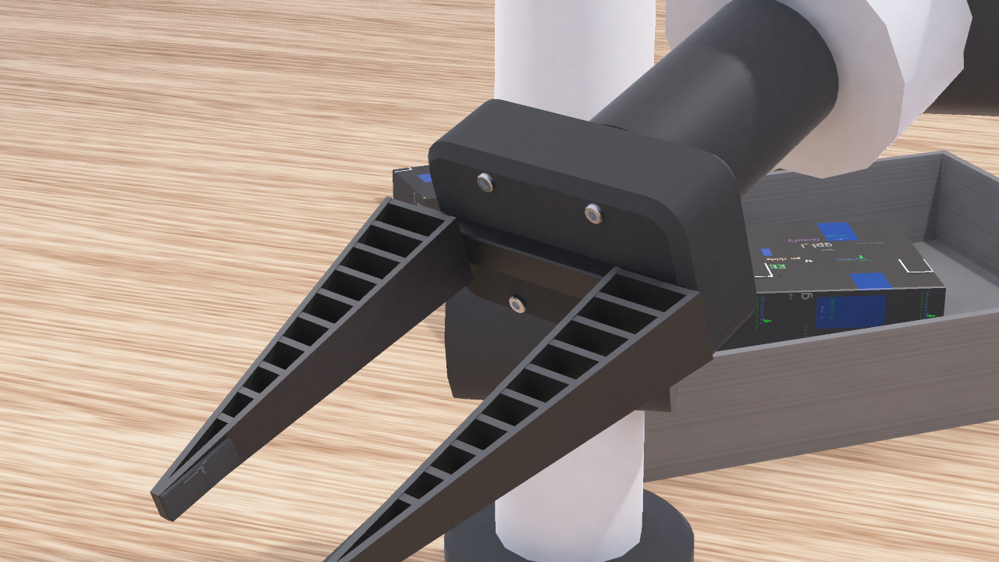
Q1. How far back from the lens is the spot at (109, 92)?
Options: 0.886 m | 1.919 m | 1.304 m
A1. 1.919 m

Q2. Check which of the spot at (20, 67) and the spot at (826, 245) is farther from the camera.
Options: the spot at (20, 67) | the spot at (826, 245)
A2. the spot at (20, 67)

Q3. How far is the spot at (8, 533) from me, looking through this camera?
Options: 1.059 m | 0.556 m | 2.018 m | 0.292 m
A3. 1.059 m

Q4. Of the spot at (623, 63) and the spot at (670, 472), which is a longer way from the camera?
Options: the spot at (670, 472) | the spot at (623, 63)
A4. the spot at (670, 472)

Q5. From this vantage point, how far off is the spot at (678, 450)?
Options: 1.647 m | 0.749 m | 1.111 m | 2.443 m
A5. 1.111 m

